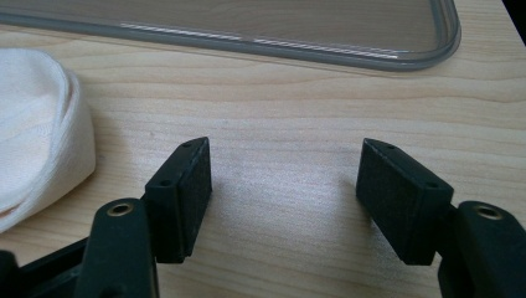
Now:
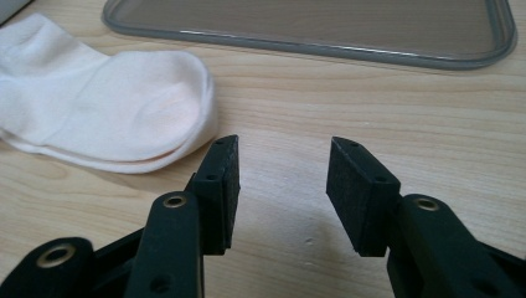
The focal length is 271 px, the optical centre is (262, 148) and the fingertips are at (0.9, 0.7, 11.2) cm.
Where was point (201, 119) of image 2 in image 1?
[55, 154]
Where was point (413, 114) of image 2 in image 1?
[352, 130]
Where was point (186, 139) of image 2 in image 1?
[33, 188]
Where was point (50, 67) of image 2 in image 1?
out of view
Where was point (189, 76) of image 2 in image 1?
[53, 87]
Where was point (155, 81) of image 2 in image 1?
[9, 93]
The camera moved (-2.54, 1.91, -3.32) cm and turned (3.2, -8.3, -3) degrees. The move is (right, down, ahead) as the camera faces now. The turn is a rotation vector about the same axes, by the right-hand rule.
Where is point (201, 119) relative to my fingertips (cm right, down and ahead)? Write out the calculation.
Same point in image 1: (55, 154)
Lens distortion: small
With the camera's turn undone = (55, 154) rotated by (-3.2, 8.3, 3) degrees = (111, 159)
Shift in x = 111 - 201 = -90 px
Pixels from centre = 111 - 262 = -151 px
Depth = (focal length × move right - pixels from centre × move ahead) / shift = (271 × (-2.54) - (-151) × (-3.32)) / (-90) = (-688.34 - 501.32) / (-90) = -1189.66 / (-90) = 13.2 cm
Right of the camera = (x - centre x) × depth / focal length = (201 - 262) × 13.2 / 271 = -3.0 cm
Down from the camera = (y - centre y) × depth / focal length = (119 - 148) × 13.2 / 271 = -1.4 cm
Offset = (right, down, depth) - fingertips = (-3.0, -1.4, 13.2) - (0.9, 0.7, 11.2) = (-3.9, -2.1, 2.0) cm
If I closed now, would that point be between the fingertips? no
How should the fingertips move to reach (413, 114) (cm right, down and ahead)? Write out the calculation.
Same point in image 1: (352, 130)
Lens distortion: small
With the camera's turn undone = (352, 130) rotated by (-3.2, 8.3, 3) degrees = (398, 151)
Shift in y = 151 - 114 = 37 px
Pixels from centre = 151 - 148 = 3 px
Depth = (focal length × move down - pixels from centre × move ahead) / shift = (271 × 1.91 - 3 × (-3.32)) / 37 = (517.61 - (-9.96)) / 37 = 527.57 / 37 = 14.3 cm
Right of the camera = (x - centre x) × depth / focal length = (413 - 262) × 14.3 / 271 = 8.0 cm
Down from the camera = (y - centre y) × depth / focal length = (114 - 148) × 14.3 / 271 = -1.8 cm
Offset = (right, down, depth) - fingertips = (8.0, -1.8, 14.3) - (0.9, 0.7, 11.2) = (7.1, -2.5, 3.1) cm
If I closed now, would that point be between the fingertips? no
